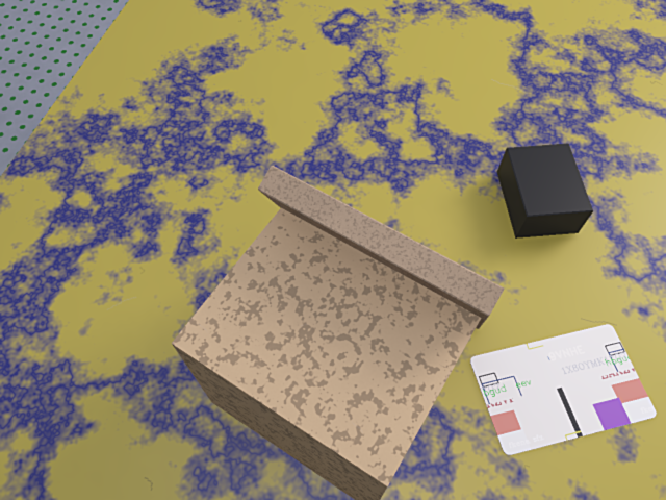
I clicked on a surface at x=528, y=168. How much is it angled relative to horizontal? ~0 degrees.
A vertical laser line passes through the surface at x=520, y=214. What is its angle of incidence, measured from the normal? ~89 degrees.
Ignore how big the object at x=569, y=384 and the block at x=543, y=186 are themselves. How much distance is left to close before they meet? ~0.061 meters.
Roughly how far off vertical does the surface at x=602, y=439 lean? ~90 degrees.
